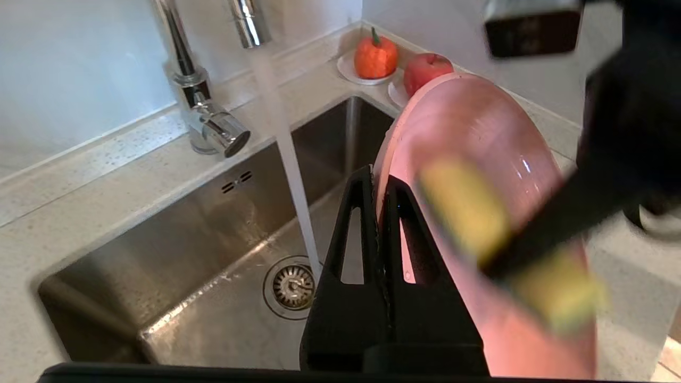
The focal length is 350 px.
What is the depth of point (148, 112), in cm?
47.0
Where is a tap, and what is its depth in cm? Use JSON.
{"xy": [218, 134], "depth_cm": 41.4}
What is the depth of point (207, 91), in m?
0.437
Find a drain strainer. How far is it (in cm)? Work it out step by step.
Pixel: (289, 286)
Endpoints: (289, 257), (289, 318)
Apparent size = 318 - 257 = 61 px
Real size ≈ 11.4 cm
Depth = focal length * real size / apparent size = 350 * 11.4 / 61 = 65.4 cm
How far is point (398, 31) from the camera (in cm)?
62.3
